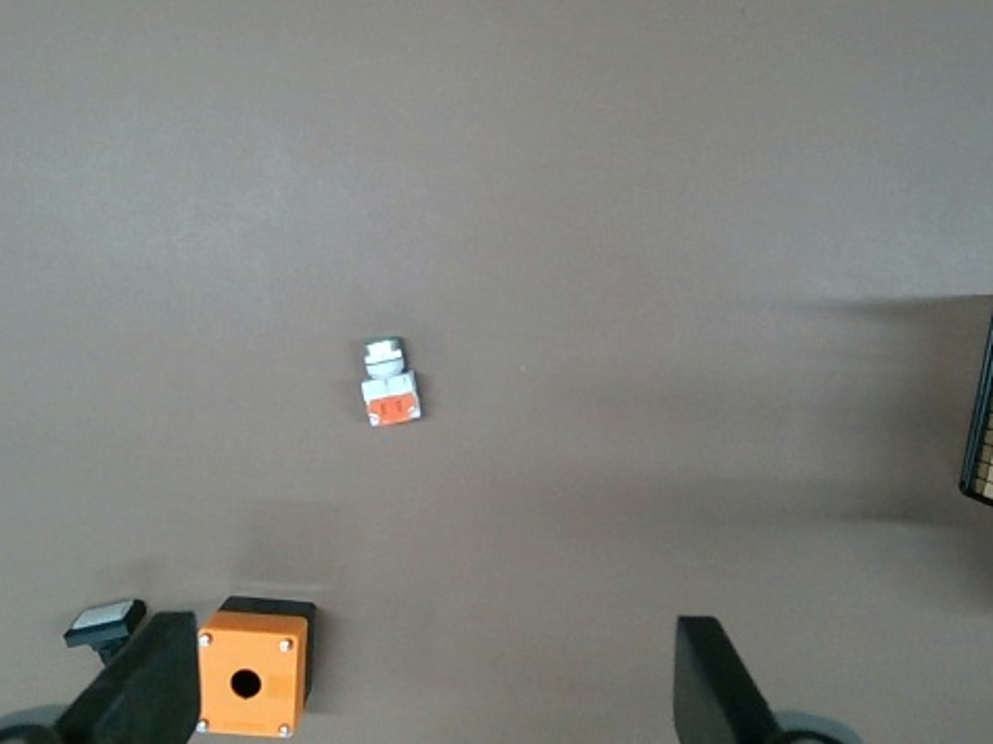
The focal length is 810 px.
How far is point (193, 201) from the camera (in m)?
0.608
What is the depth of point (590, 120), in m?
0.606
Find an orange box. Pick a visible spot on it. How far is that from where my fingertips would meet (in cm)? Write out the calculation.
Where the fingertips would meet: at (436, 662), depth ~ 16.4 cm
Orange box: at (256, 640), depth ~ 57.3 cm
Forward = object depth - fingertip depth = 57.3 - 16.4 = 40.9 cm
Right of the fingertips ~ -15.4 cm
Down from the fingertips ~ 14.0 cm
Total distance = sqrt(forward**2 + right**2 + down**2) = sqrt(40.9**2 + (-15.4)**2 + 14.0**2) = 45.9 cm
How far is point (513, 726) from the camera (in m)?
0.644
